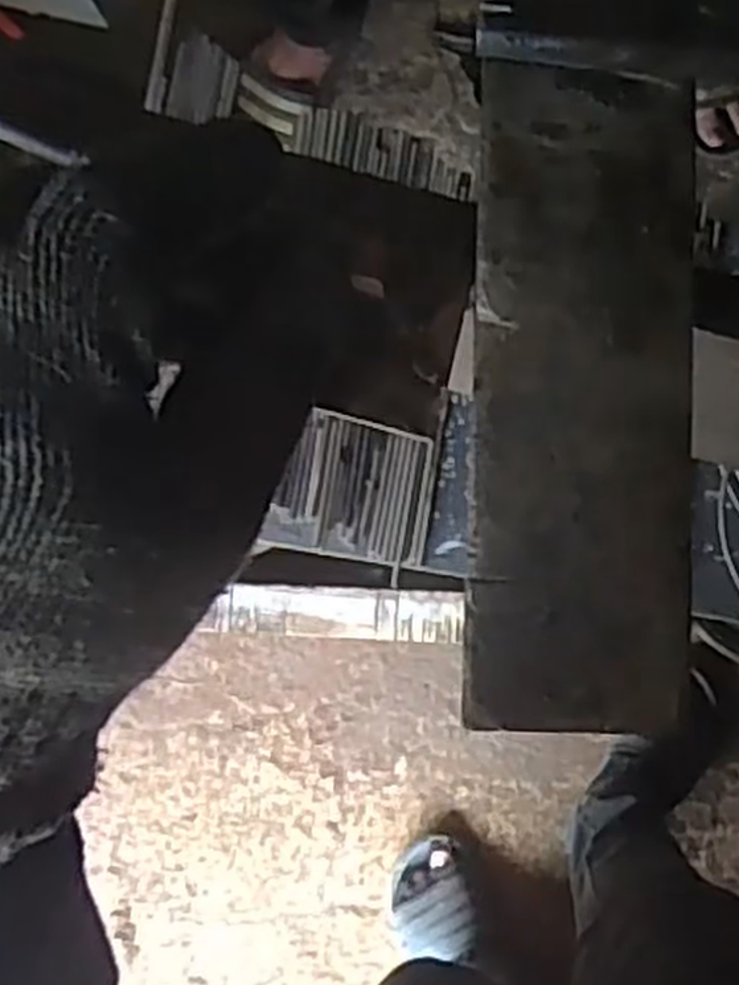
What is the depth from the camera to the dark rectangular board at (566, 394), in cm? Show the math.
Opposite edges: (592, 70), (575, 730)
True span across the line of sight ~ 14.6 cm
Span in the image = sqrt((592 - 575)**2 + (730 - 70)**2) = 660 px
Focal length ~ 1030 px
Distance = focal length * true span / span in the image = 1030 * 14.6 / 660 = 22.8 cm
